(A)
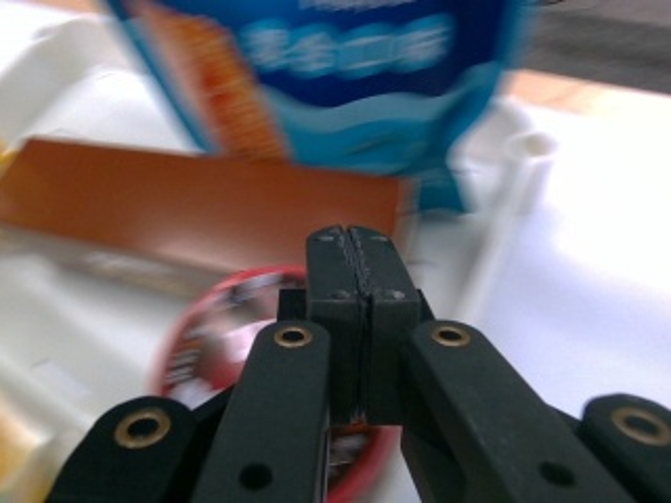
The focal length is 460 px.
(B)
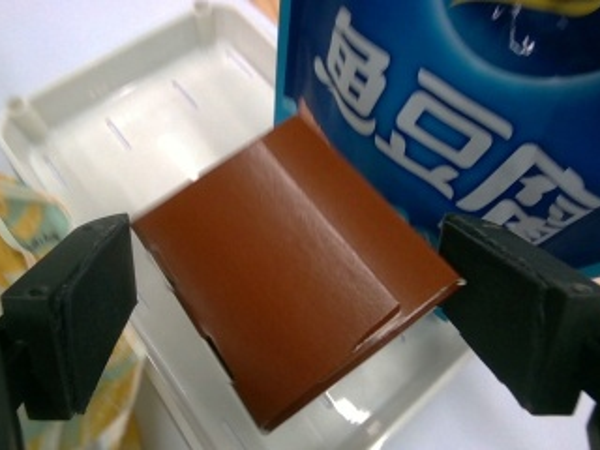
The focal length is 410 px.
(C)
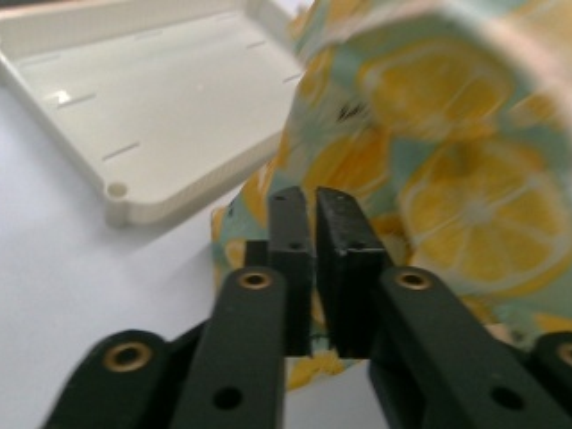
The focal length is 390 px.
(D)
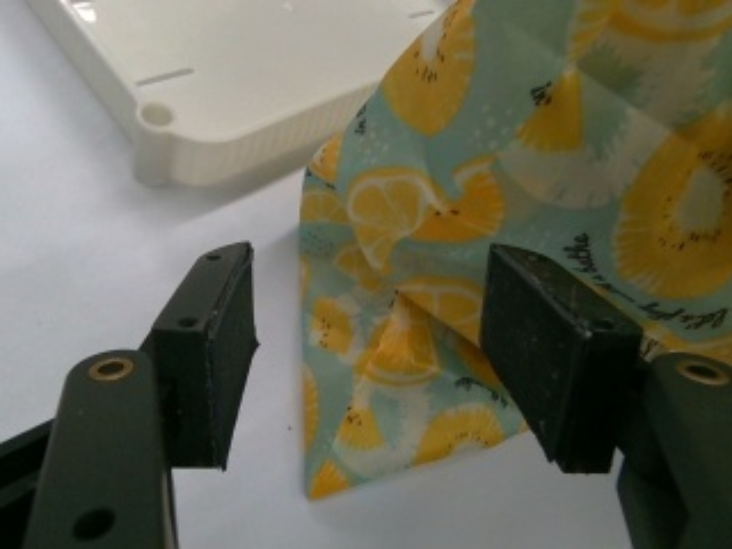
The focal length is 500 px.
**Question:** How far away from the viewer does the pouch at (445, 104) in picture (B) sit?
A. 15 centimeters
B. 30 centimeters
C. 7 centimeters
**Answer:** A

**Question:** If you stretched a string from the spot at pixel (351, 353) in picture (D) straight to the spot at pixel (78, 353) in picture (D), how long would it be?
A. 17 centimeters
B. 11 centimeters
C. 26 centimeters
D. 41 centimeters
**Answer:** B

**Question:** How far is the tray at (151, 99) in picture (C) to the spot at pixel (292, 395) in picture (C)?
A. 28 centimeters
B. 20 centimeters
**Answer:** A

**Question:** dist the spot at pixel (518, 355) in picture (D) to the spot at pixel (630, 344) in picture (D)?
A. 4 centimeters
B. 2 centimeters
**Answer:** B

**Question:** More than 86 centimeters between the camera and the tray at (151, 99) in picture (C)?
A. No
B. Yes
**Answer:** A

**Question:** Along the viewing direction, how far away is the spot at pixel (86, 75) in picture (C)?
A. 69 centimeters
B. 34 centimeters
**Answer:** B

